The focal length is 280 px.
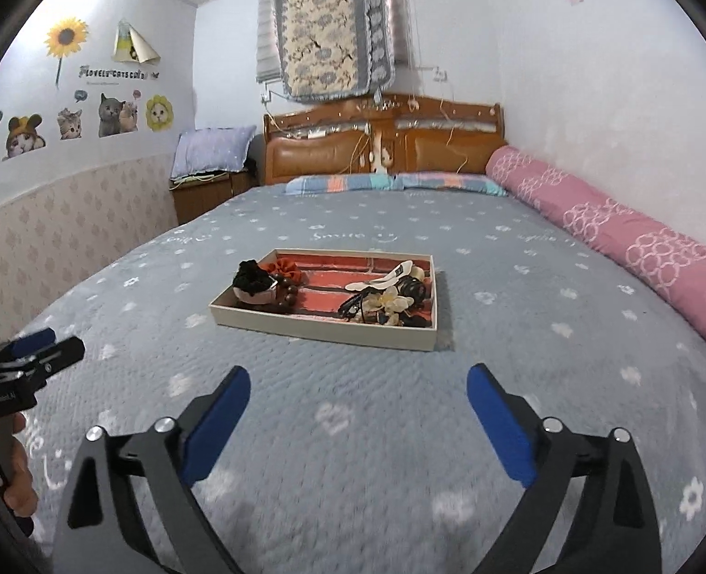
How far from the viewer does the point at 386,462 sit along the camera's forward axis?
208 millimetres

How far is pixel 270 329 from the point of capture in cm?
37.9

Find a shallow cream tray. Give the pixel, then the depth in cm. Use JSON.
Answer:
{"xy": [320, 329], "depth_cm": 35.5}

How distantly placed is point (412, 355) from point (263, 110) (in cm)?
223.7

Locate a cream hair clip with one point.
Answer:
(383, 280)

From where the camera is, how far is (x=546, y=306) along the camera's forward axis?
389 mm

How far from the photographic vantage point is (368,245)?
0.69 m

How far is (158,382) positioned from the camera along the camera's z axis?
11.33 inches

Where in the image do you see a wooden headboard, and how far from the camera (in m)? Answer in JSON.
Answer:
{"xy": [383, 139], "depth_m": 1.743}

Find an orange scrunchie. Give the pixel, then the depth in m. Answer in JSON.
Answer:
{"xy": [287, 269], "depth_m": 0.510}

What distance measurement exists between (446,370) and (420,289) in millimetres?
134

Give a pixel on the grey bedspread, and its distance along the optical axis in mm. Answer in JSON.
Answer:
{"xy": [356, 443], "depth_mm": 228}

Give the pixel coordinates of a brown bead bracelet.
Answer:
(287, 300)

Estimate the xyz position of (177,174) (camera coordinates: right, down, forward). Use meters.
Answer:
(-1.337, -0.850, 1.732)

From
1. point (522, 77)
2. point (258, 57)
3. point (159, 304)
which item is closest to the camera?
point (159, 304)

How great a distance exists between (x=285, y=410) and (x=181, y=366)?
171mm

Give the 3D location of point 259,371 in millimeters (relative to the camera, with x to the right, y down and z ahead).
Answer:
(-112, 101, 314)

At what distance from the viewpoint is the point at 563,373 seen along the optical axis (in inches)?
10.28

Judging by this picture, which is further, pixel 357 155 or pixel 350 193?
pixel 357 155

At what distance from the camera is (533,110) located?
1158 mm

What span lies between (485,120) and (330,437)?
86.05 inches

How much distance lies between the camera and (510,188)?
1322mm

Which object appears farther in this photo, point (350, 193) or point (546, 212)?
point (350, 193)
